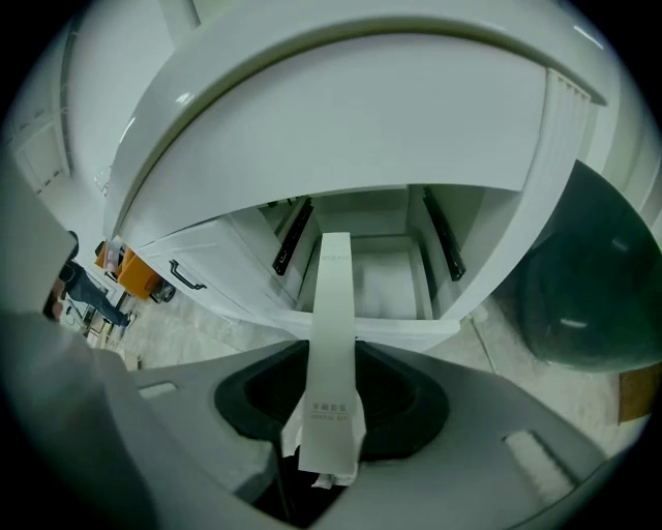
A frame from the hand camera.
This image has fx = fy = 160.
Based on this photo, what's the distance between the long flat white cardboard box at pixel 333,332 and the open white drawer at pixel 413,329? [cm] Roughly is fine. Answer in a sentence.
The distance from the long flat white cardboard box at pixel 333,332 to the open white drawer at pixel 413,329 is 13 cm.

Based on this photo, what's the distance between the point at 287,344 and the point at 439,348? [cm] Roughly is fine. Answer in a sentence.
The distance from the point at 287,344 to the point at 439,348 is 68 cm.

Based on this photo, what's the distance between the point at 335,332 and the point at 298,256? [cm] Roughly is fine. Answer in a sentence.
The distance from the point at 335,332 to the point at 298,256 is 25 cm.

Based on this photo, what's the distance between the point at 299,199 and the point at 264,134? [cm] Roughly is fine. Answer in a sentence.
The distance from the point at 299,199 to the point at 264,134 is 27 cm.

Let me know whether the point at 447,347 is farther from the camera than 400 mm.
yes

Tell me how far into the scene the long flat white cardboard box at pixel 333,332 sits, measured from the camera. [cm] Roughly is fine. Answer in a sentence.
In camera coordinates, the long flat white cardboard box at pixel 333,332 has a depth of 11 cm.

